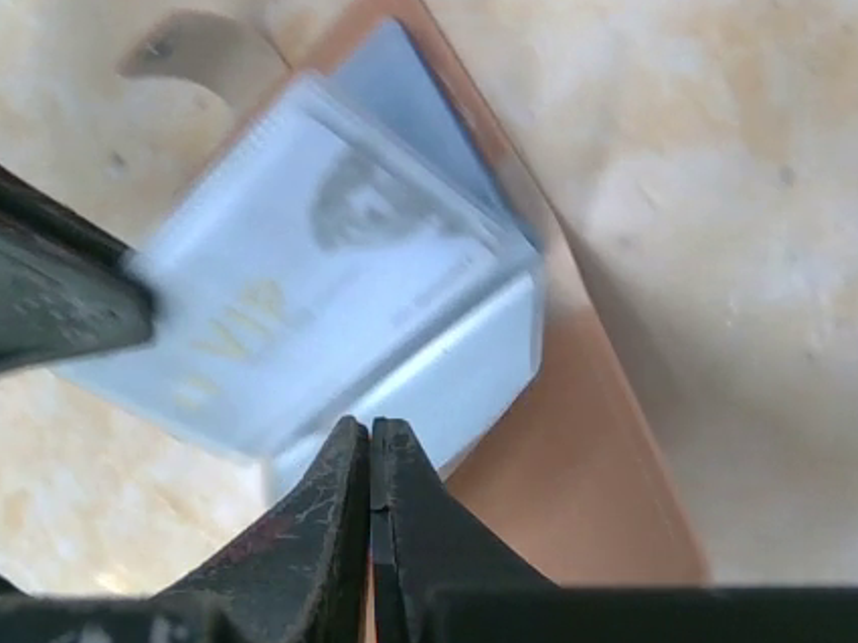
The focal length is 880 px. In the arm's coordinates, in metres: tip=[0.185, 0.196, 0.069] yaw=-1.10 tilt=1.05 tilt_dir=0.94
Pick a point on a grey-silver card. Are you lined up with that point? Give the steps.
Grey-silver card: pixel (292, 308)
Spot straight below the gripper: (531, 408)
Gap right in the picture ≈ -0.039 m
Gap up in the picture ≈ 0.022 m
Picture right, in the arm's axes = (cos(yaw), sin(yaw)) = (cos(-1.10), sin(-1.10)) = (0.454, -0.891)
Picture up, in the arm's axes = (-sin(yaw), cos(yaw)) = (0.891, 0.454)
Move = gap right * picture right + gap up * picture up = -0.039 * (0.454, -0.891) + 0.022 * (0.891, 0.454) = (0.002, 0.045) m
Target = tip + move = (0.185, 0.196) + (0.002, 0.045) = (0.187, 0.241) m
Length of the move = sqrt(0.002^2 + 0.045^2) = 0.045 m
Lined up (within 0.02 m)? 0.045 >= 0.02, so no
